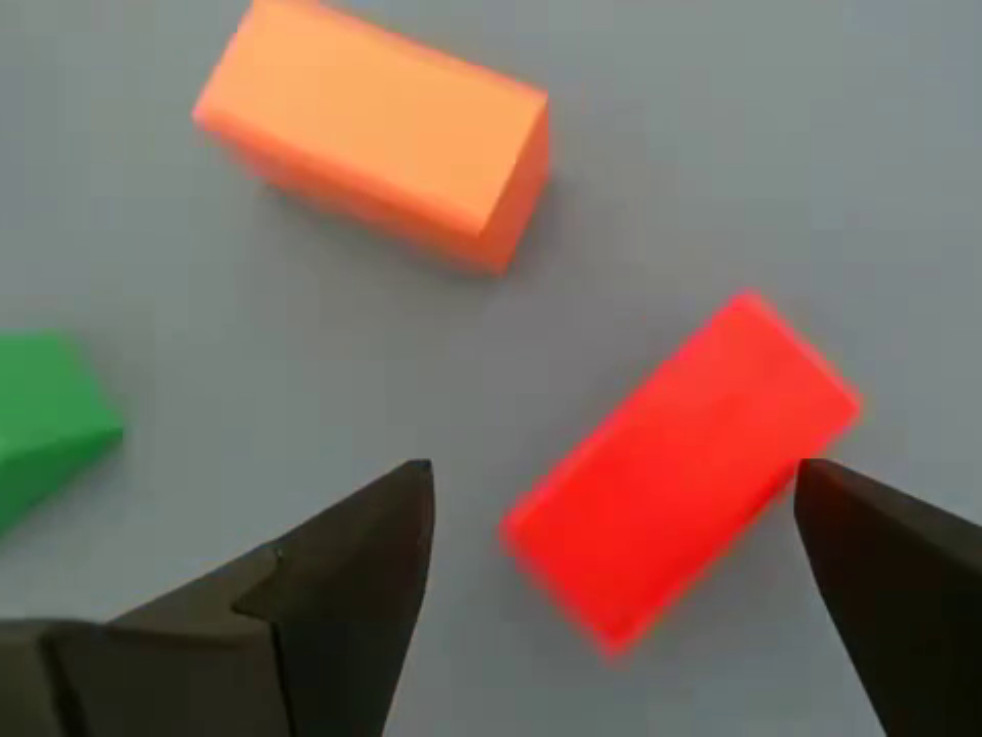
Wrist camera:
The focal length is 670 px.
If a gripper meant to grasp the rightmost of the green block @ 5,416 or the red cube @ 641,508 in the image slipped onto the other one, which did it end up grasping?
the green block
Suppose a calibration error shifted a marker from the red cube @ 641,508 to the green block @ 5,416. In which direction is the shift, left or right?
left
